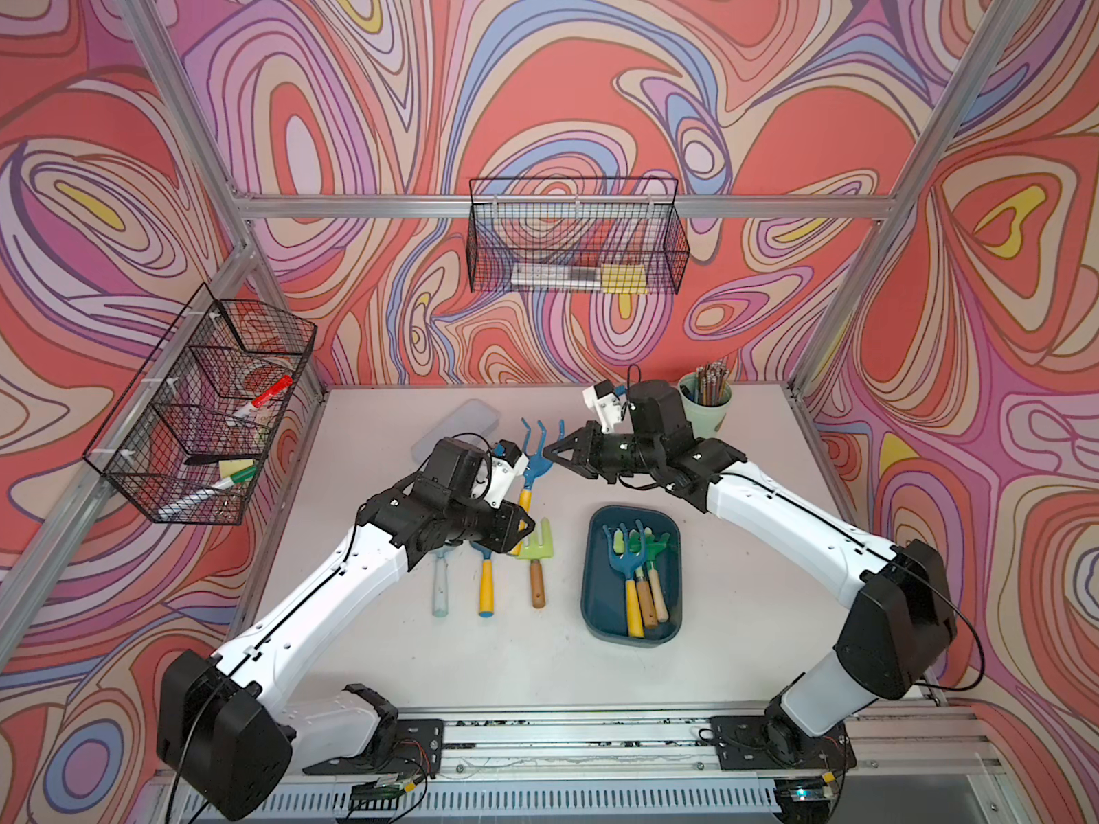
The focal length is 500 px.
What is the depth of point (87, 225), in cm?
62.9
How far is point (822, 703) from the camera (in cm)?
58.6
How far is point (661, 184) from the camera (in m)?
0.916
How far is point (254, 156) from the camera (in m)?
0.859
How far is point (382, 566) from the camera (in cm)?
50.0
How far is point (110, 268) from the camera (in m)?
0.670
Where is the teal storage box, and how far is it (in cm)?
(604, 602), 86.9 cm
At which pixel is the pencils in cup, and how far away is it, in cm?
(711, 378), 99.5 cm
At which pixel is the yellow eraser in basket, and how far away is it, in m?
(632, 274), 0.927 m
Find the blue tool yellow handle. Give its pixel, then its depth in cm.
(628, 562), 92.6 cm
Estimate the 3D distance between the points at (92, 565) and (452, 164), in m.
0.803
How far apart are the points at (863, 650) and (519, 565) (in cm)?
57.8
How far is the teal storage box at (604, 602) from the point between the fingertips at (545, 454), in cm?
29.2
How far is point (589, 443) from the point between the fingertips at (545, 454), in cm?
11.1
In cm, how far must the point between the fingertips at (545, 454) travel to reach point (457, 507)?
19.4
